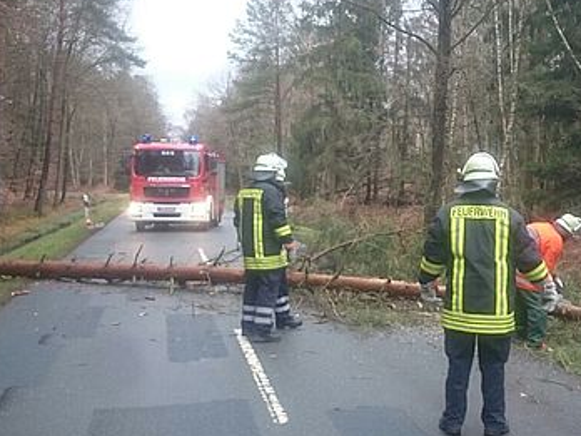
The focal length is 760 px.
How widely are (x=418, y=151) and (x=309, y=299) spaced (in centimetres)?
2025

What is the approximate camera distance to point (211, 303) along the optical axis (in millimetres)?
10966

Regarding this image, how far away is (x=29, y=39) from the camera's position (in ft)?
95.7

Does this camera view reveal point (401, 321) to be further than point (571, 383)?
Yes

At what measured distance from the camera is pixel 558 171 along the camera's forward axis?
17.8 m

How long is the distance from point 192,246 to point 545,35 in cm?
1019

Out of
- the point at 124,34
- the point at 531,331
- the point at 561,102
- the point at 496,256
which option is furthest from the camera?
the point at 124,34

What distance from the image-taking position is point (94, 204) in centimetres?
4629

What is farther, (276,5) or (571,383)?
(276,5)

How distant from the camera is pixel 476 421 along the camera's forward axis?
5565mm

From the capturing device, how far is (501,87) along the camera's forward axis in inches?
833

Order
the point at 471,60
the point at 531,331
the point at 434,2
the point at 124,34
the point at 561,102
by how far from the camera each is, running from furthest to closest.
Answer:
the point at 124,34
the point at 471,60
the point at 561,102
the point at 434,2
the point at 531,331

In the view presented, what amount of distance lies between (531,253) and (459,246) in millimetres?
521

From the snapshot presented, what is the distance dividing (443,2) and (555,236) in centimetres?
641

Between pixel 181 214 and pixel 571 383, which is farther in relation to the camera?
pixel 181 214

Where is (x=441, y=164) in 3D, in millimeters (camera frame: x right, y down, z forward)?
(2709, -955, 13430)

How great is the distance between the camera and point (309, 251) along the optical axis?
1253 centimetres

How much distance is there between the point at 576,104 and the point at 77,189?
51921 mm

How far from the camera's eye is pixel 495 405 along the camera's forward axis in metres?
5.17

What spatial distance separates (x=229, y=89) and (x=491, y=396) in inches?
2408

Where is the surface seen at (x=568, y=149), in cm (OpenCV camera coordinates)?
(671, -165, 1779)

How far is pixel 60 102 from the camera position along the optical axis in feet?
131

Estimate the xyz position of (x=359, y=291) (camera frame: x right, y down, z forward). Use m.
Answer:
(0.97, 1.02, 10.52)
